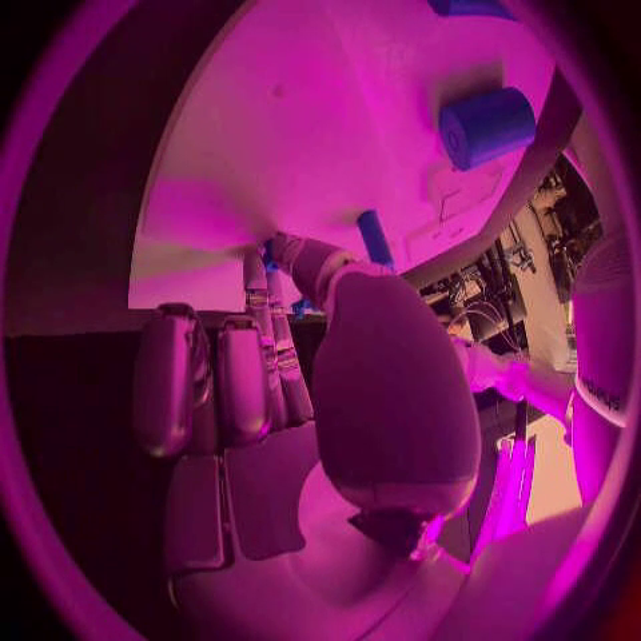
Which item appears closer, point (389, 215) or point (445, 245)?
point (389, 215)

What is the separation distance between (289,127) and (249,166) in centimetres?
2.3

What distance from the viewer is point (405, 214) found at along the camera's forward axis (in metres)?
0.15

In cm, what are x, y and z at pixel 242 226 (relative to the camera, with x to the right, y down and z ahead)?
(-4.6, -4.7, 10.1)

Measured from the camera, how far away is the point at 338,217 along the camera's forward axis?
130mm

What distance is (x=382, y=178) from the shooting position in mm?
105

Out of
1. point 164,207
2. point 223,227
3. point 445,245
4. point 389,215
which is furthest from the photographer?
point 445,245

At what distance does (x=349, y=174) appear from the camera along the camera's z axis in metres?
0.10

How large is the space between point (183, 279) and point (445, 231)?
30.6 cm

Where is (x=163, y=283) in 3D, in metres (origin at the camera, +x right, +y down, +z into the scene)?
(-0.120, -0.023, 0.110)

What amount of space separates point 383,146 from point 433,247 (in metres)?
0.23

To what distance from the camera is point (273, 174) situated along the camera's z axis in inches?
3.08

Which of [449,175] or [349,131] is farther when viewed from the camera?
[449,175]

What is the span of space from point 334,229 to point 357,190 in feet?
0.12

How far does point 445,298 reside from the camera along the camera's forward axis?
1.37 m

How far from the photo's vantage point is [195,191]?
6.6 cm

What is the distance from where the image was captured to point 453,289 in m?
1.21

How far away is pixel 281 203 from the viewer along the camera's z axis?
0.10m

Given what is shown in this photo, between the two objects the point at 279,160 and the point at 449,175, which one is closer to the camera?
the point at 279,160

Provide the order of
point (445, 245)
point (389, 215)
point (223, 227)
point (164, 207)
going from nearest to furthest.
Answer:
point (164, 207) < point (223, 227) < point (389, 215) < point (445, 245)

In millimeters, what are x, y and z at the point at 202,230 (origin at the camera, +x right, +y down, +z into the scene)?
(-67, -43, 89)

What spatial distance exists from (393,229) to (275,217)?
12.7cm

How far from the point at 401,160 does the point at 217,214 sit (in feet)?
0.38
